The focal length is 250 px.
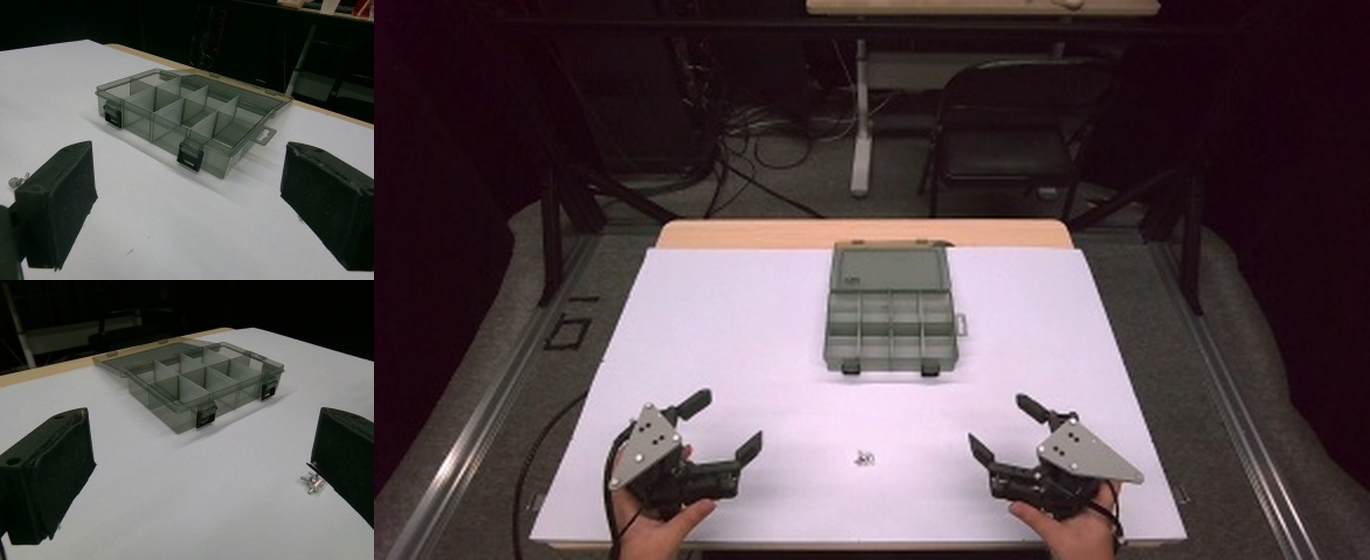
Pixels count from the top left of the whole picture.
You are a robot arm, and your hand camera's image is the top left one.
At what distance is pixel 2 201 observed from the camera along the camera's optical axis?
0.660 feet

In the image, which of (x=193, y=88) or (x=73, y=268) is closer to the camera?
(x=73, y=268)

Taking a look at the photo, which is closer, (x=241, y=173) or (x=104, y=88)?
(x=241, y=173)

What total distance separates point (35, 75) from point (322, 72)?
5.627ft

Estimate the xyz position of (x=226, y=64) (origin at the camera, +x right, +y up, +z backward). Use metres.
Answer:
(0.257, 0.503, -1.719)

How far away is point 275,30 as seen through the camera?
5.240 ft

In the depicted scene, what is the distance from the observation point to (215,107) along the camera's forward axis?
388 mm

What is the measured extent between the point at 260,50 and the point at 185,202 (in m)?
1.625

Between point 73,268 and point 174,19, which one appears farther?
point 174,19

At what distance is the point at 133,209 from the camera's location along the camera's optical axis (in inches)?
8.59

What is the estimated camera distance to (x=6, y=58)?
47.5 cm

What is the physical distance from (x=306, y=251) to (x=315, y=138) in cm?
20.5

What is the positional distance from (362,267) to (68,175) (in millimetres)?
84

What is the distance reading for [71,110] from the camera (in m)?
0.345

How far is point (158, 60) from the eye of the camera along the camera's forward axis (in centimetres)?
59.9

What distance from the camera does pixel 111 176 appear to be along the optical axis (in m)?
0.247

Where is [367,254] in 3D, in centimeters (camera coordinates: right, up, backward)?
(4.7, -3.0, -7.1)
